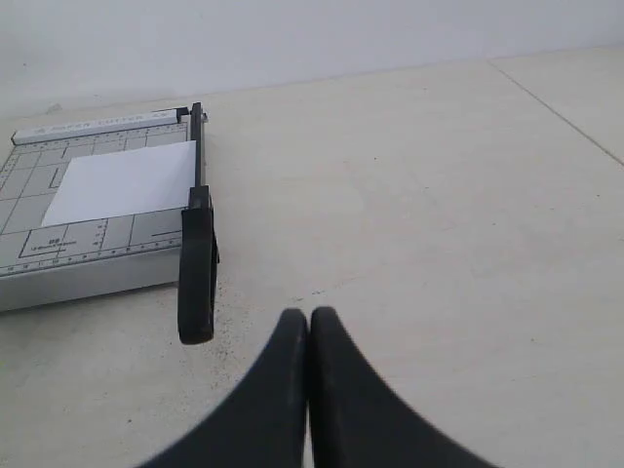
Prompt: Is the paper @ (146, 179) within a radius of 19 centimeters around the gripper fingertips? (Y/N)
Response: N.

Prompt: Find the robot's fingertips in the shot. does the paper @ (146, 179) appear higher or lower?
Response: Higher.

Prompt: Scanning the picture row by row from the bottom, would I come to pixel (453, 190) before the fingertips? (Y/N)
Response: N.

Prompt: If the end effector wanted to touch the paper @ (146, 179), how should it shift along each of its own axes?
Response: 13.9 centimeters left, 4.8 centimeters down and 30.7 centimeters forward.

